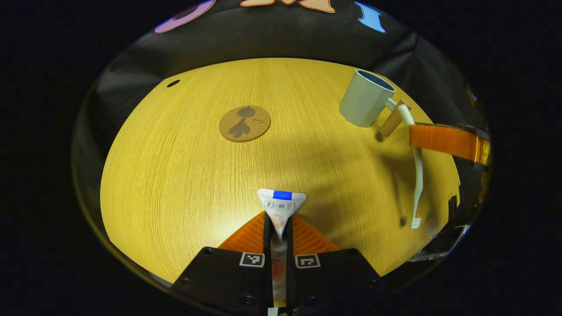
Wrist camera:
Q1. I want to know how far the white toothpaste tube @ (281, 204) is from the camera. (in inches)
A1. around 5.2 in

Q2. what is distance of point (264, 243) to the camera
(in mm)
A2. around 86 mm

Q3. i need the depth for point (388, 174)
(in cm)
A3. around 18.1 cm

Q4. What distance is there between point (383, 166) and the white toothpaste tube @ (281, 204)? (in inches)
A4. around 7.2 in

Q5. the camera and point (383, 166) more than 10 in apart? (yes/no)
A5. no

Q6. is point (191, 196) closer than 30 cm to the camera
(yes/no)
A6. yes

